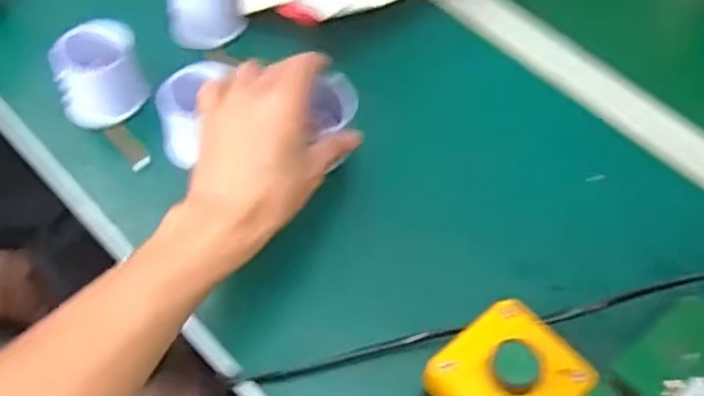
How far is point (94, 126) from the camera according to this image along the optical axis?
54.5 centimetres

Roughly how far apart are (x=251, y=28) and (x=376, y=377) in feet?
1.02

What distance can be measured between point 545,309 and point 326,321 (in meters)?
0.14

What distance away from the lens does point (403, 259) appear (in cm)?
52.6

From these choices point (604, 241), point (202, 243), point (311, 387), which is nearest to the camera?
point (202, 243)

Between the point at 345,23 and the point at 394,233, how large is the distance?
0.618ft

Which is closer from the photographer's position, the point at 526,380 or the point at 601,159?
the point at 526,380

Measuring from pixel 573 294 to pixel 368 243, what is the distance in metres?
0.14

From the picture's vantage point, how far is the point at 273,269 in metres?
0.52

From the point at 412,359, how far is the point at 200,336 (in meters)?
0.14

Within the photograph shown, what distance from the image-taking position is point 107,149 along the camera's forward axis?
544 millimetres

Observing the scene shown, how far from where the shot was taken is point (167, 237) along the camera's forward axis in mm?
401

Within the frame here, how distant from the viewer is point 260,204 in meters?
0.42

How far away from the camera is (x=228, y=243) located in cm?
40.3

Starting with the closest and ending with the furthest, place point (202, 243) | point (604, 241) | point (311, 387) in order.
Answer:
point (202, 243), point (311, 387), point (604, 241)

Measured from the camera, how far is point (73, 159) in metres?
0.54

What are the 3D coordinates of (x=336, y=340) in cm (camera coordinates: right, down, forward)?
(-1.0, 9.4, 48.4)

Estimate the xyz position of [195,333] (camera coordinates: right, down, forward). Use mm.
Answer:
(-101, 87, 473)

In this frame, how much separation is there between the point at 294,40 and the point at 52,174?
8.53 inches

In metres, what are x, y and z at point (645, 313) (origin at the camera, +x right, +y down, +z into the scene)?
(0.178, 0.071, 0.453)

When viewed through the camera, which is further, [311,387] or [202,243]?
[311,387]

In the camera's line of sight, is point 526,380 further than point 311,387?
No

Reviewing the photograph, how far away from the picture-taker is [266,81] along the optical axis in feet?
1.52
